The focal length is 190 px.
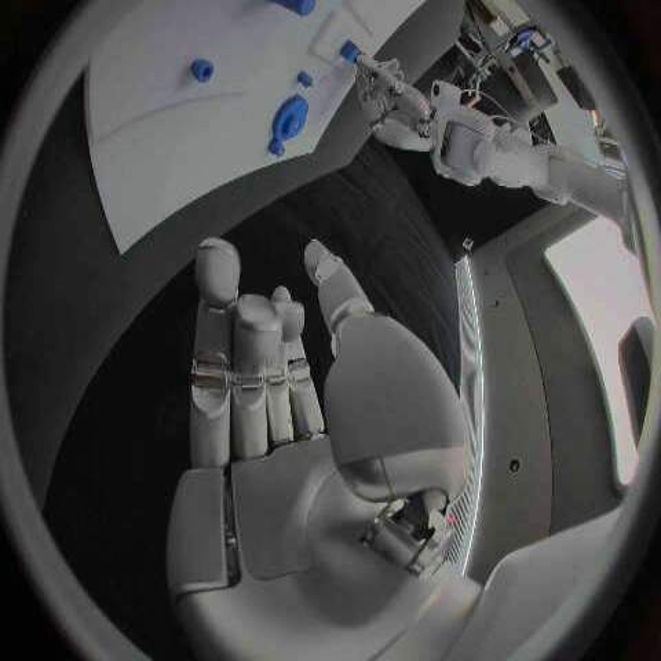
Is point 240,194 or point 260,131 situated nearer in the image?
point 260,131

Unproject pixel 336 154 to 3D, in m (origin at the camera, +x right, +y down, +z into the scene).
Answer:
(0.040, -0.484, 0.534)

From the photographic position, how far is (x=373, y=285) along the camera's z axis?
1.182 metres

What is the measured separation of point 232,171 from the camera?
0.662ft

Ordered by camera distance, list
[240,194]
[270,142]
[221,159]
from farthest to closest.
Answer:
[240,194] > [270,142] > [221,159]

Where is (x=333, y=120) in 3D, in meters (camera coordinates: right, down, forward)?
(0.021, -0.402, 0.337)

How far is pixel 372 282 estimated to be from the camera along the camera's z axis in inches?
46.42

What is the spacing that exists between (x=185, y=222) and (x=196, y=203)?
2.8cm

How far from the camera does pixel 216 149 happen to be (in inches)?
5.95

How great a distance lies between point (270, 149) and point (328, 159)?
375 mm

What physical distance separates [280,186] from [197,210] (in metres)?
0.242

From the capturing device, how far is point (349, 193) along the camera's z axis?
4.303 feet

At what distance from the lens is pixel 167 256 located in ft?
0.693

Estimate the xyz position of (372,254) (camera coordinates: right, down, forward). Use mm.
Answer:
(340, -435, 1265)

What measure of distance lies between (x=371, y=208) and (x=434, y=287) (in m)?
0.951

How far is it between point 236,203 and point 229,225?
1.65 inches

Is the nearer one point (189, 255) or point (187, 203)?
point (187, 203)

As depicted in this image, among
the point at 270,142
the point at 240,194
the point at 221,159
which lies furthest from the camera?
the point at 240,194

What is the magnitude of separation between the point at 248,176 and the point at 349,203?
3.936ft

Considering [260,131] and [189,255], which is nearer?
[260,131]

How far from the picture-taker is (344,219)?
120.2 cm

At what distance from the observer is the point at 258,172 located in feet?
0.917

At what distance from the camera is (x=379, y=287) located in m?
1.209
